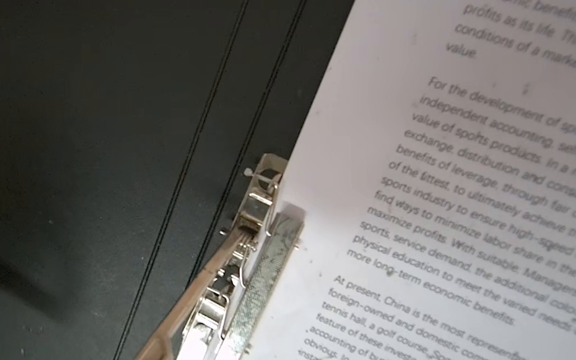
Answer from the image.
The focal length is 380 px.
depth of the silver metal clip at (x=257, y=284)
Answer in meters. The depth is 0.154 m.
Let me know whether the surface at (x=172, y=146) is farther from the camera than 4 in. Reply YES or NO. YES
